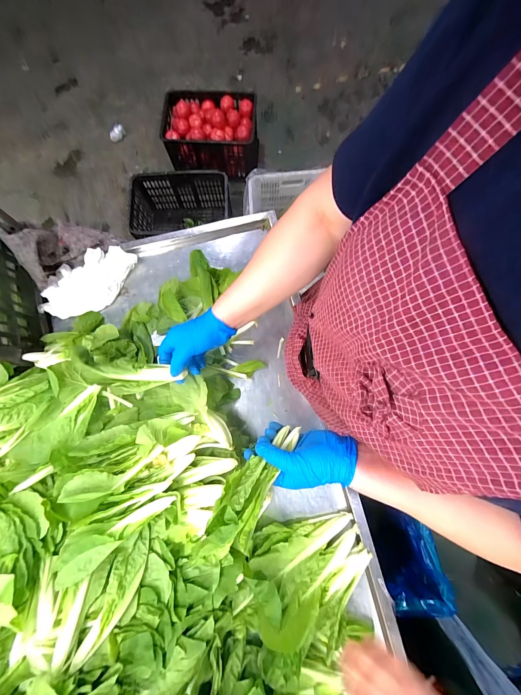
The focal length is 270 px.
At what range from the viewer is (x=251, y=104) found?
4.561 feet

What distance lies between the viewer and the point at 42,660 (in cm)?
39.0

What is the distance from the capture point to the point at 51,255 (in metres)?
0.592

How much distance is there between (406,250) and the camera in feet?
0.657

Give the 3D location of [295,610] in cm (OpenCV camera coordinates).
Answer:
(5.7, 43.0, 44.9)

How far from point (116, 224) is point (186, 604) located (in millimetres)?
1802

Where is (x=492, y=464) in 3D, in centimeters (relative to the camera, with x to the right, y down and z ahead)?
(16.0, 8.0, 18.9)

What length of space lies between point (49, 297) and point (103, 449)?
39.0 cm

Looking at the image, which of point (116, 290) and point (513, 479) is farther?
point (116, 290)

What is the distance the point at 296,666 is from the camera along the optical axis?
0.442 metres

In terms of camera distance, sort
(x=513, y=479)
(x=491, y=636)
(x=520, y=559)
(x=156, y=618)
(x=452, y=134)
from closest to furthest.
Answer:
(x=452, y=134) → (x=513, y=479) → (x=520, y=559) → (x=156, y=618) → (x=491, y=636)

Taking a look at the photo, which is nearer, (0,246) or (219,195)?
(0,246)

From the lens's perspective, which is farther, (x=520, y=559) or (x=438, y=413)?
(x=520, y=559)

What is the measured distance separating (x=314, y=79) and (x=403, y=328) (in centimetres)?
212.8

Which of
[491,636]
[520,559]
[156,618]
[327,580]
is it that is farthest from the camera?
[491,636]

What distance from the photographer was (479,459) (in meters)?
0.195

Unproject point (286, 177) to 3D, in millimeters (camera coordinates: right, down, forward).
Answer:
(123, -793, 1282)

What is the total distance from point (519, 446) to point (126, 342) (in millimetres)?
590

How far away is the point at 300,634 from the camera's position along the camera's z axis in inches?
16.47

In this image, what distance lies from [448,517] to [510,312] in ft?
0.870

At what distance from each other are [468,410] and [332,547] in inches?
17.62

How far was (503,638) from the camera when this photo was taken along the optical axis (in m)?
1.023

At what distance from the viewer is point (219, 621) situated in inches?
16.93
